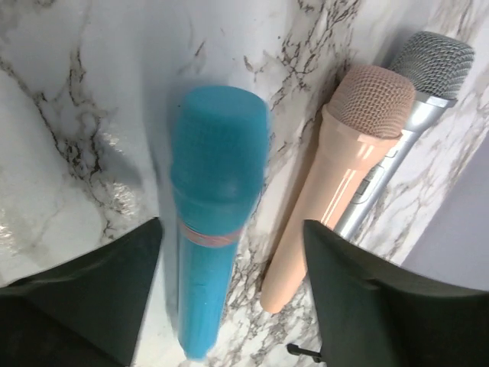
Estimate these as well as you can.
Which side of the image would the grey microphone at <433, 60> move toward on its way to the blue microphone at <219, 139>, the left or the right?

Left

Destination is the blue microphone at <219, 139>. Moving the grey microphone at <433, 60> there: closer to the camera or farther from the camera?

Closer

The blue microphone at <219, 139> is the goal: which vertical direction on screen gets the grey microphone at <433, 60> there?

Down

